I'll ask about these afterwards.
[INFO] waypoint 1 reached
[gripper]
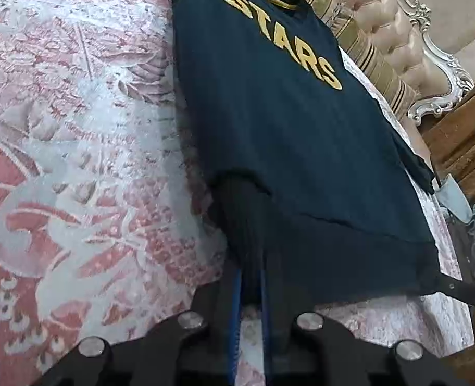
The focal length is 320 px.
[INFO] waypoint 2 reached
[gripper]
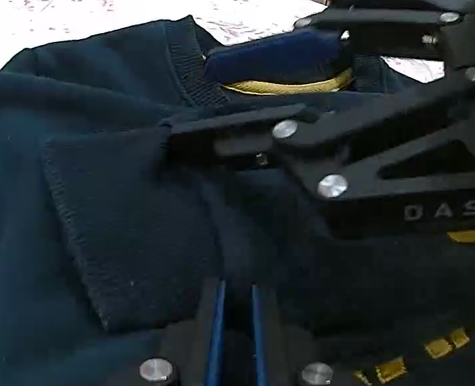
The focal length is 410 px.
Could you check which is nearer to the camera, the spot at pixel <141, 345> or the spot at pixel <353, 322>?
the spot at pixel <141, 345>
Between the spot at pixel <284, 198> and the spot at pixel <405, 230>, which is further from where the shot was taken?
the spot at pixel <284, 198>
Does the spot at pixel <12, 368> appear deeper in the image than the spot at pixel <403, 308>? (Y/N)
N
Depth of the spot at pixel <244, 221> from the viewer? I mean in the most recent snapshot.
5.5 inches
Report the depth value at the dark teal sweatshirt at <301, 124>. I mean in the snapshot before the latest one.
9.6 inches
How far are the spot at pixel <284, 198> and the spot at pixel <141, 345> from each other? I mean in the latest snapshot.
2.9 inches
